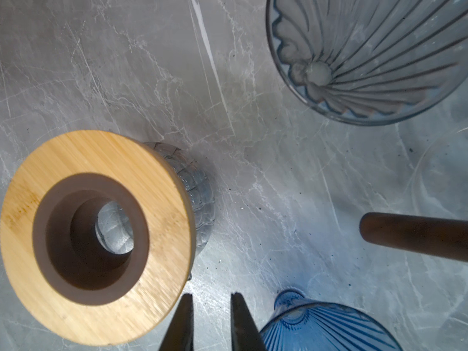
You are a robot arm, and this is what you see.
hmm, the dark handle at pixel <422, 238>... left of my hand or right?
Right.
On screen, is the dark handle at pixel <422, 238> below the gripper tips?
No.
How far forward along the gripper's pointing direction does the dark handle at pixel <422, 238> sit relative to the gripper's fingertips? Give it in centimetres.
3.5 cm.
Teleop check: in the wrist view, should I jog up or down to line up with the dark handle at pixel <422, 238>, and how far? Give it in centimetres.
Up by 0.4 cm.
